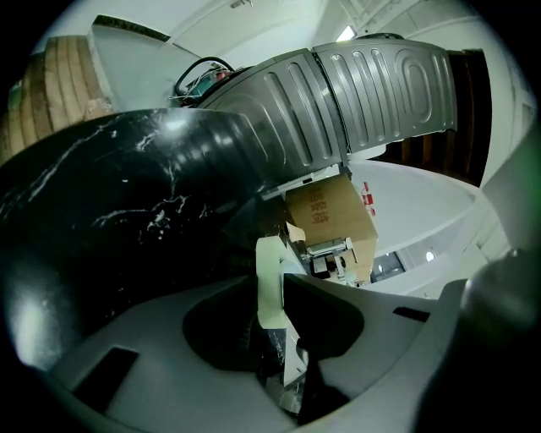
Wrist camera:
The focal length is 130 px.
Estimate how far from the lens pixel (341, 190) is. 72.0cm.
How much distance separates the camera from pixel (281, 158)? 56.2cm.
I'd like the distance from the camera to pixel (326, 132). 46.7cm.
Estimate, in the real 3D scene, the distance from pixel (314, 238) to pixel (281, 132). 50.0cm.
